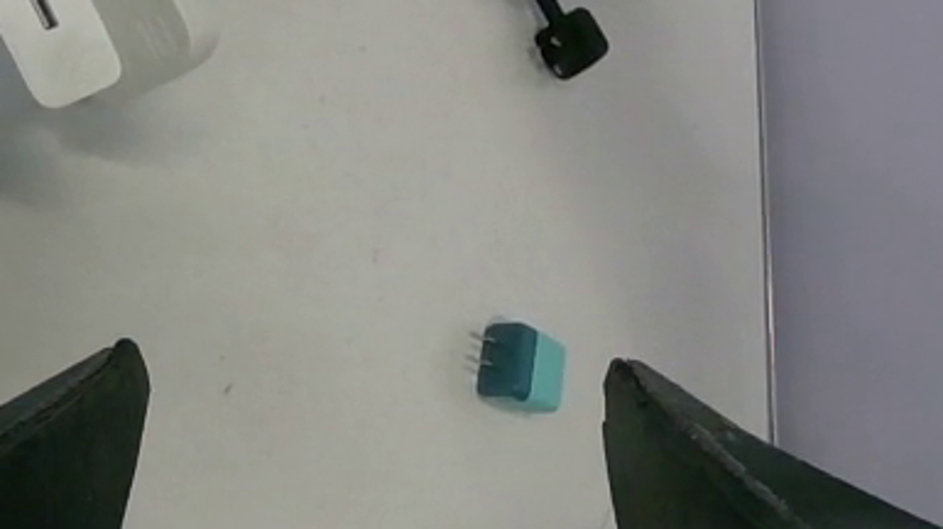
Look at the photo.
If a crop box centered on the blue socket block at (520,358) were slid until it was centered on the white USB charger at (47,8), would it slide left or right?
Left.
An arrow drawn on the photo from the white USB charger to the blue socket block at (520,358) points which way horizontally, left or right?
Right.
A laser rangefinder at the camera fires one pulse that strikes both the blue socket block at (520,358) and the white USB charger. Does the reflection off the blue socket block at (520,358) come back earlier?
No.
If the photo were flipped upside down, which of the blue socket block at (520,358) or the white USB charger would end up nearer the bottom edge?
The white USB charger.
